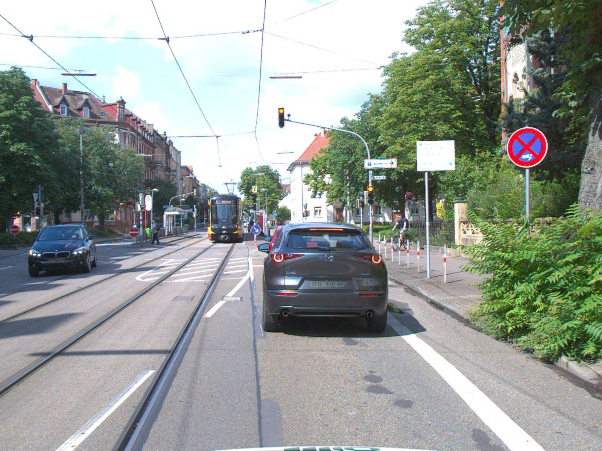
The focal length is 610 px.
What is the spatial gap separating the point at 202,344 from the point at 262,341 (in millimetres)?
786

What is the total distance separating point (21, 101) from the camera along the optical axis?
47.6m

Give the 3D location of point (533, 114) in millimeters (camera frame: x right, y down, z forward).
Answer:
(5452, -2492, 14247)

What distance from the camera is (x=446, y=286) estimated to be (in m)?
14.4

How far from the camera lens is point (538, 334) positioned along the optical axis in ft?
25.0

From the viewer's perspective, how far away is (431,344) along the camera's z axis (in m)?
7.90

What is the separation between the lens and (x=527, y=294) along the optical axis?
7.94 metres

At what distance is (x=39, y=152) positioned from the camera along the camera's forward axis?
48.2 metres

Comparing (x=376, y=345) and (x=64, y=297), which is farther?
(x=64, y=297)

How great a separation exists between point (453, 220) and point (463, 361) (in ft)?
61.6

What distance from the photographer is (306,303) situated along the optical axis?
8.07 meters

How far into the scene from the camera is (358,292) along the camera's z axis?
26.5 feet

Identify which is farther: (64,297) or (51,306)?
(64,297)

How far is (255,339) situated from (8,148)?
144 ft

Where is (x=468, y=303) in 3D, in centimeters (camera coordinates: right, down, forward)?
(332, 147, 1202)

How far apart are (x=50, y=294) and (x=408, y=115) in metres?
25.2

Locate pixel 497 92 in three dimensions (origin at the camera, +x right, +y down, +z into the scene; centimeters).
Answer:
(1222, -787, 3767)

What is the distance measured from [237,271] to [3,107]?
36.6 metres

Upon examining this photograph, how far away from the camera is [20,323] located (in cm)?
957

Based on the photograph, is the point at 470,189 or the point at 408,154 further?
the point at 408,154

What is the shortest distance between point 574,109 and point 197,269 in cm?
1400

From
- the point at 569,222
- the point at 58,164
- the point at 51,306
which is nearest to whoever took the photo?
the point at 569,222

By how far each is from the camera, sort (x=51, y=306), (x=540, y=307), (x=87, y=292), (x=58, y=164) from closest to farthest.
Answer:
(x=540, y=307) → (x=51, y=306) → (x=87, y=292) → (x=58, y=164)
